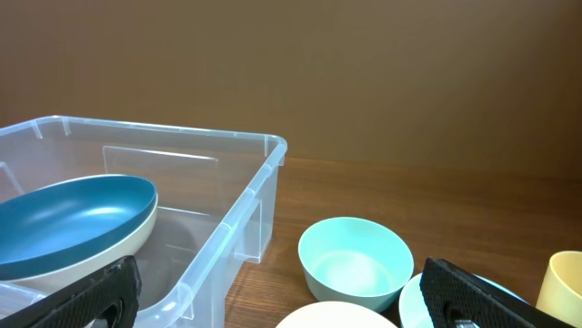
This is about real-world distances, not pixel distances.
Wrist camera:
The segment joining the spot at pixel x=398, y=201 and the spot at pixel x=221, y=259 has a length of 37.0 centimeters.
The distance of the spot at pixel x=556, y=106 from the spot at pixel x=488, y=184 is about 18.1 centimeters.
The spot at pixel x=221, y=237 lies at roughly 20.0 centimeters from the camera.
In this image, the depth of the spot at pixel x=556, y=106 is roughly 52.8 centimeters.
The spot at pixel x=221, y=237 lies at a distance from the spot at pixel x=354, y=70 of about 44.9 centimeters.
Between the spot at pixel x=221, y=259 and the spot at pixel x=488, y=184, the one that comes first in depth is the spot at pixel x=221, y=259.
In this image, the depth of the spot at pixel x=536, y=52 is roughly 49.8 centimeters.
